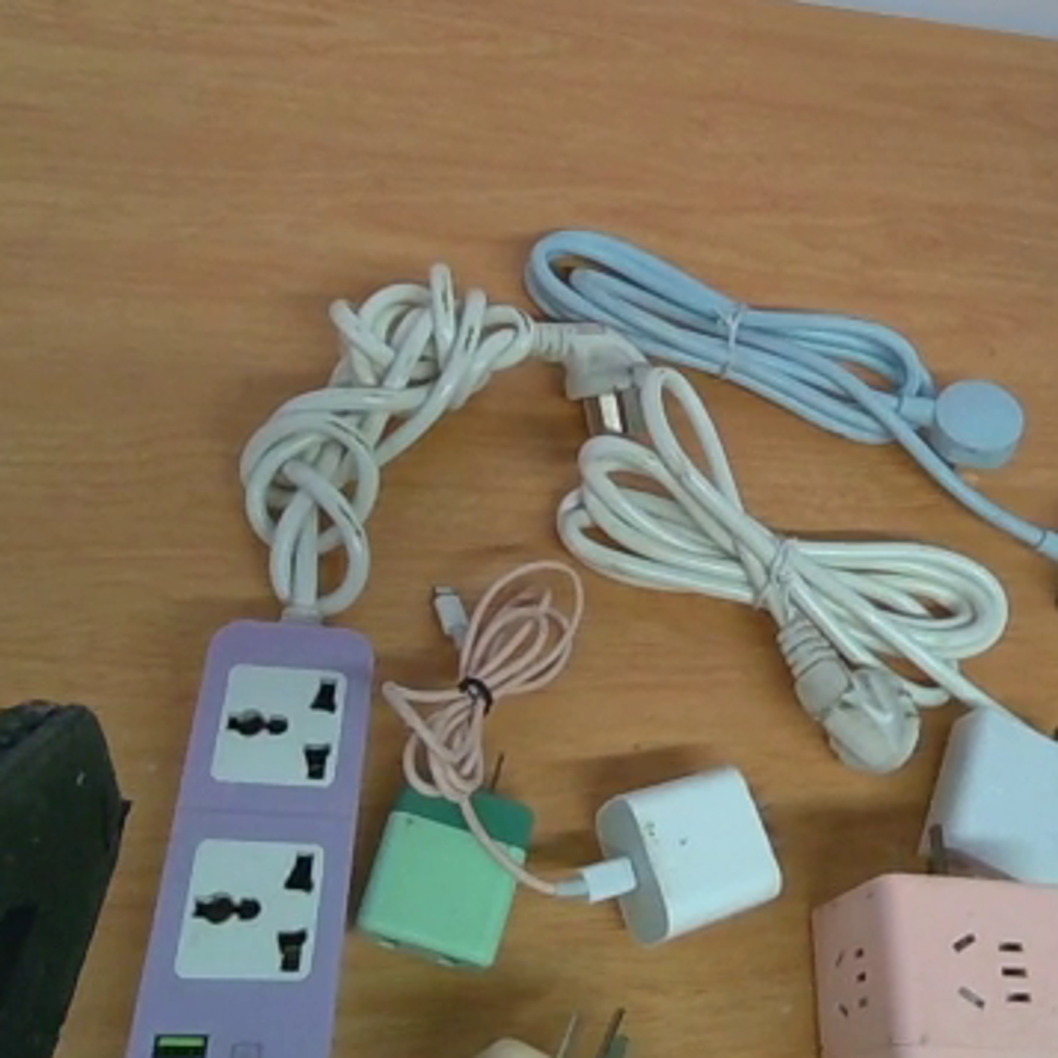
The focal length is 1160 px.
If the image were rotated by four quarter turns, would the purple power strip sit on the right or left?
Left
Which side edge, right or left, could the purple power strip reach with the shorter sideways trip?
Left
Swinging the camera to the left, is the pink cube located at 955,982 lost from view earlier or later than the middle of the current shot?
Earlier
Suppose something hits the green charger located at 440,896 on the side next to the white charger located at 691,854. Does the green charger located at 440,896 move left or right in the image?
Left
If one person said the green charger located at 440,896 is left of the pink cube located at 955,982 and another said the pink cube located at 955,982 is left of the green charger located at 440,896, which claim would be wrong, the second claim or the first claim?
The second claim
